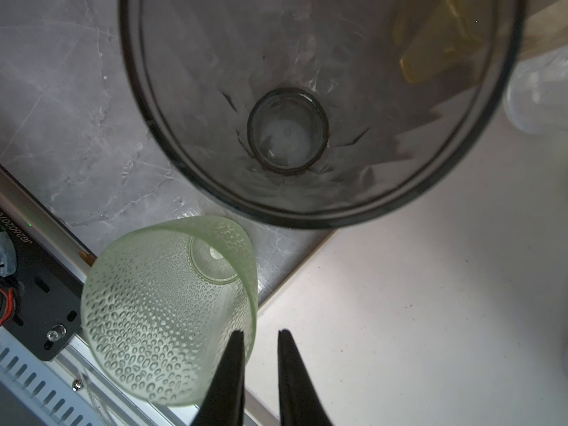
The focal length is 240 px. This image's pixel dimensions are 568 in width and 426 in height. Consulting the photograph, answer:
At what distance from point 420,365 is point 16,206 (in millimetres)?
362

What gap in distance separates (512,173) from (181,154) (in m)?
0.24

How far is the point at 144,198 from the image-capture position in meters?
0.19

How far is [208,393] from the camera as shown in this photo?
6.5 cm

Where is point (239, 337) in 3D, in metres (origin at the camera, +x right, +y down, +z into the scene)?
(-0.017, 0.043, 0.088)

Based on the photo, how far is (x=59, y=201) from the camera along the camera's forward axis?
0.612ft

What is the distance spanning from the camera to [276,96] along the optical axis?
18.0 centimetres

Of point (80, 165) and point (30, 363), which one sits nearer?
point (80, 165)

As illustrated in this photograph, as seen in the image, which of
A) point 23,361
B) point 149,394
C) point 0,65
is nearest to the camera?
point 149,394

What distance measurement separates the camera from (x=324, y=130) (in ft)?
0.60

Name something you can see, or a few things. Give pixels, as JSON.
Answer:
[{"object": "green glass", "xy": [160, 313]}]

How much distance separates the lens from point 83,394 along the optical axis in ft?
0.69

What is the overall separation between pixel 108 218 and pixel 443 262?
275 mm

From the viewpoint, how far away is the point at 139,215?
191 mm

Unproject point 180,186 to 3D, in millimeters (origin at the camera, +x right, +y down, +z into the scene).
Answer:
(-85, -21, 188)

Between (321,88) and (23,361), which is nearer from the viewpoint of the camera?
(321,88)

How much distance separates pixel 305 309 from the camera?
202 mm

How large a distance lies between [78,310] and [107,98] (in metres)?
0.17
